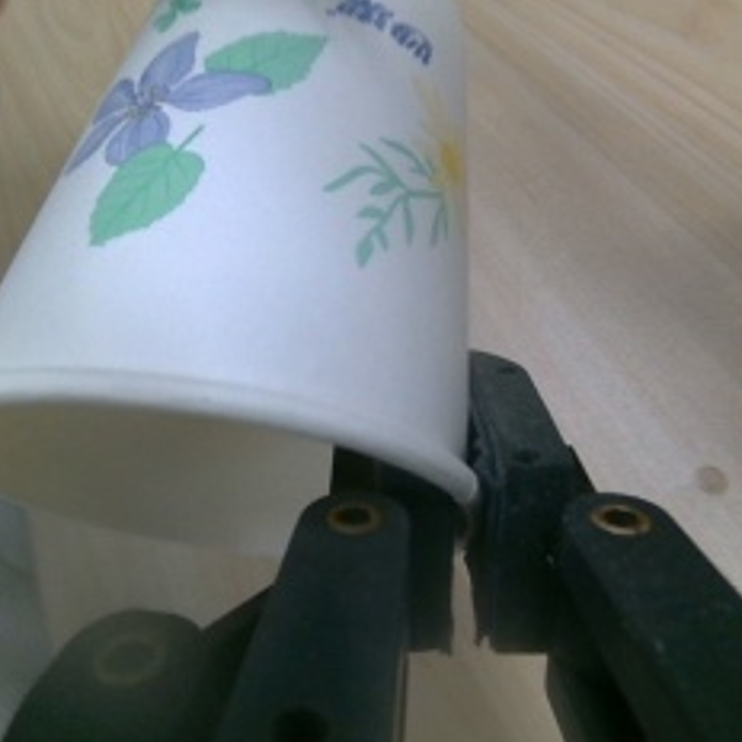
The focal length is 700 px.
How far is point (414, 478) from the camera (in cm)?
8.0
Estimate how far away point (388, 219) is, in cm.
8.1
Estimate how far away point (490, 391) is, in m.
0.093
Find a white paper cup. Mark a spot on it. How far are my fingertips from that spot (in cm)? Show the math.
Where the fingertips would meet: pixel (437, 404), depth ~ 11.2 cm
White paper cup: pixel (222, 334), depth ~ 6.7 cm
Ahead = object depth - fingertip depth = 6.7 - 11.2 = -4.5 cm
Right of the fingertips ~ -2.4 cm
Down from the fingertips ~ -0.9 cm
Total distance = sqrt(ahead**2 + right**2 + down**2) = sqrt((-4.5)**2 + (-2.4)**2 + (-0.9)**2) = 5.2 cm
